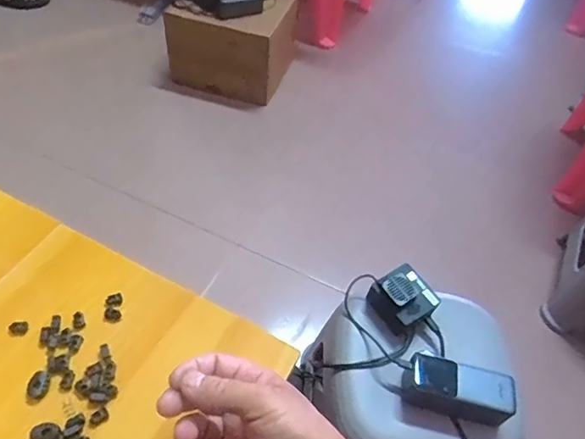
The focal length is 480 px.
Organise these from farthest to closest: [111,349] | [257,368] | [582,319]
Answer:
[582,319] > [111,349] > [257,368]

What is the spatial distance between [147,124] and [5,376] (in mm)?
1175

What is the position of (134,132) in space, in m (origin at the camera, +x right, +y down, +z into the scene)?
(-0.494, -0.272, 1.501)

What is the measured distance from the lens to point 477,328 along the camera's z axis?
724 millimetres

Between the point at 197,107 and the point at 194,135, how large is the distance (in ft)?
0.30

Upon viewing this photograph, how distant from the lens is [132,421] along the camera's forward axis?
1.344 feet

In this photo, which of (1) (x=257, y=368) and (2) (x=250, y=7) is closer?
(1) (x=257, y=368)

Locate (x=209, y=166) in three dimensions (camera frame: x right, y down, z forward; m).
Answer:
(-0.276, -0.177, 1.603)

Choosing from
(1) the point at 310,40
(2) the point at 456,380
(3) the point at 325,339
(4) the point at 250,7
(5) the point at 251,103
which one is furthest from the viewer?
(1) the point at 310,40

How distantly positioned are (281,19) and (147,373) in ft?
3.78

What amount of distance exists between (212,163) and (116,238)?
0.40 meters

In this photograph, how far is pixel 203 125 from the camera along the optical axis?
4.972 feet

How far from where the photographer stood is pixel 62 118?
148.5cm

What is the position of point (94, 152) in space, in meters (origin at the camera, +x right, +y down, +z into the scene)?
(-0.617, -0.207, 1.496)

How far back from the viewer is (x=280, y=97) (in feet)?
4.83

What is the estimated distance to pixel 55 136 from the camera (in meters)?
1.49

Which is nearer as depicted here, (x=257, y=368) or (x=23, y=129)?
(x=257, y=368)

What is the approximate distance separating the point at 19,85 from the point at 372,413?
1431 millimetres

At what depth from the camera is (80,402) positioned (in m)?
0.41

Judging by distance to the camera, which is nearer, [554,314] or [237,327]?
[237,327]

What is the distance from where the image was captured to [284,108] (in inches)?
59.18

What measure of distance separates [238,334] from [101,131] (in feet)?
4.02

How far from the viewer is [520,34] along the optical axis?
1.56 meters
